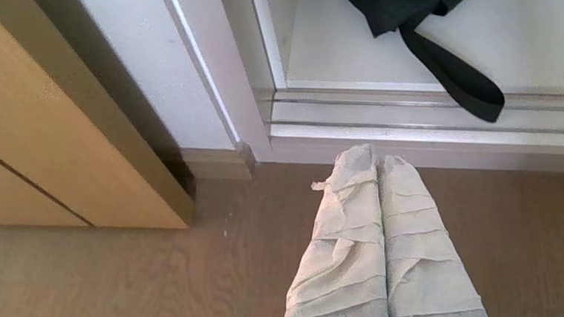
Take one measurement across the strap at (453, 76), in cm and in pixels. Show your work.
Physical span ≈ 18.5 cm
Endpoints: (405, 43), (501, 110)
Apparent span = √((501 − 405)² + (110 − 43)²) = 117 px
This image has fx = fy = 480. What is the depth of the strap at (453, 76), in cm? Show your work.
Distance = focal length × physical span ÷ apparent span = 480 × 18.5 ÷ 117 = 75.9 cm
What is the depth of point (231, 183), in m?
0.785
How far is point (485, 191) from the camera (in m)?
0.770
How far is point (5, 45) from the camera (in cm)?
38.1
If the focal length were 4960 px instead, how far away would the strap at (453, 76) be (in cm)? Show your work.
Distance = focal length × physical span ÷ apparent span = 4960 × 18.5 ÷ 117 = 784.3 cm
